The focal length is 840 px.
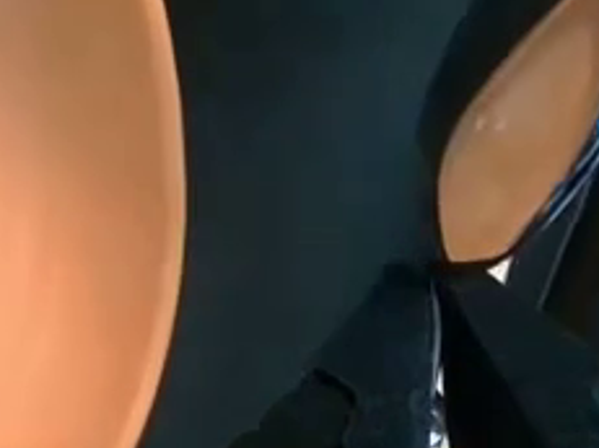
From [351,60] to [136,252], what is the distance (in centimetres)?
5.1

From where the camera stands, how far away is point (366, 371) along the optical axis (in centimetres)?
7.4

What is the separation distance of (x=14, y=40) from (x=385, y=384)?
0.246 ft

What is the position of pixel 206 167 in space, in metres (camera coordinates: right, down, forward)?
(-0.016, -0.010, 0.149)

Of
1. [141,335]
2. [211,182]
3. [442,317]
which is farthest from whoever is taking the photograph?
[211,182]

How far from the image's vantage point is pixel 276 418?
67mm

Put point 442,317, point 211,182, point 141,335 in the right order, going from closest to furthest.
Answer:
point 442,317
point 141,335
point 211,182

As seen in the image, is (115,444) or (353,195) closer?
(115,444)

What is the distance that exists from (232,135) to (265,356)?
0.05 meters

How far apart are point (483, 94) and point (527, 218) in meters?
0.02

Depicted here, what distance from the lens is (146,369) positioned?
0.415ft

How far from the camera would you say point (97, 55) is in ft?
0.37

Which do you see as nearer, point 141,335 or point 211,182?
point 141,335

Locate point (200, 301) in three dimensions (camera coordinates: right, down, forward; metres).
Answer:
(-0.018, 0.014, 0.164)

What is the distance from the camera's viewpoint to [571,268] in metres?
0.18

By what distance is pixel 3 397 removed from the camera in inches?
5.52

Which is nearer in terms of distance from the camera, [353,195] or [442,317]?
[442,317]

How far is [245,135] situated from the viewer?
0.15m

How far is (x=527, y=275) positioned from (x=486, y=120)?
0.09m

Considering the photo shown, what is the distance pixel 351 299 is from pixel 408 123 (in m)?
0.04

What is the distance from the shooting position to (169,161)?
115 millimetres

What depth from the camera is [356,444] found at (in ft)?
0.20

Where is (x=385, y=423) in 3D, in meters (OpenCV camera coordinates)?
(0.007, 0.015, 0.065)
